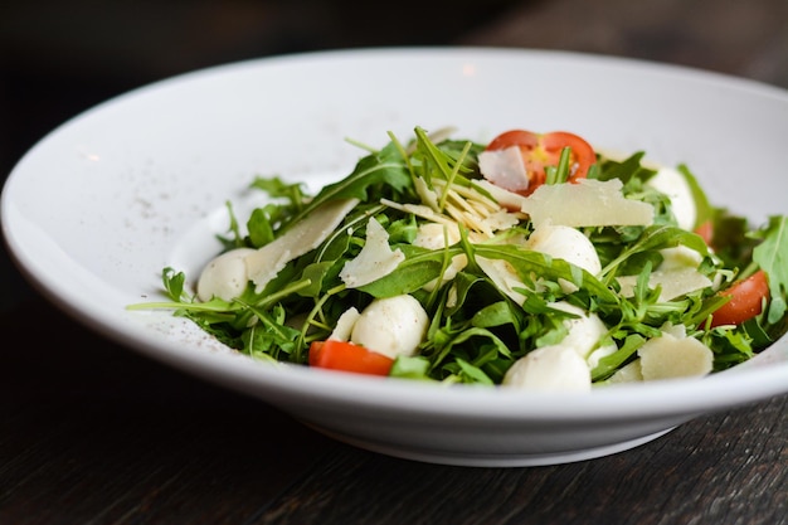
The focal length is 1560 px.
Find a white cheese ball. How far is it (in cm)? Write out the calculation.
Position in the image: (550, 370)
Edges: (506, 372), (589, 370)
Span in pixels = √((589 − 506)² + (372 − 370)²) = 83 px
Actual span ≈ 2.4 cm
Depth = focal length × actual span ÷ span in pixels = 1560 × 2.4 ÷ 83 = 45.1 cm
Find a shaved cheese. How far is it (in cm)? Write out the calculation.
Position in the image: (587, 204)
Edges: (523, 203), (652, 208)
Span in pixels = √((652 − 523)² + (208 − 203)²) = 129 px
Actual span ≈ 4.1 cm
Depth = focal length × actual span ÷ span in pixels = 1560 × 4.1 ÷ 129 = 49.6 cm
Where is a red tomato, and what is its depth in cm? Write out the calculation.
Position in the image: (546, 152)
Edges: (489, 144), (596, 161)
Span in pixels = √((596 − 489)² + (161 − 144)²) = 108 px
Actual span ≈ 3.8 cm
Depth = focal length × actual span ÷ span in pixels = 1560 × 3.8 ÷ 108 = 54.9 cm
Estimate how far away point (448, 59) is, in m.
0.696
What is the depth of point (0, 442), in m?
0.463
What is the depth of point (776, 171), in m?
0.631
